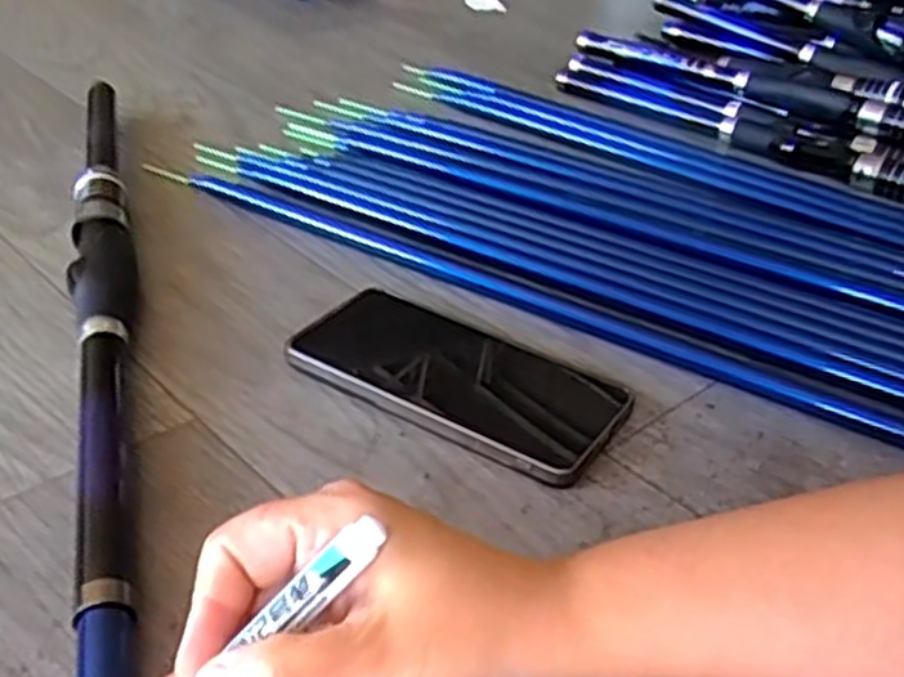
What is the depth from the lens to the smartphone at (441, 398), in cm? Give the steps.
Opposite edges: (311, 323), (605, 447)
Real span parallel to the image plane ≈ 15.7 cm
Span in pixels = √((605 − 311)² + (447 − 323)²) = 319 px
Focal length ≈ 870 px
Depth = focal length × real span / span in pixels = 870 × 15.7 / 319 = 42.8 cm
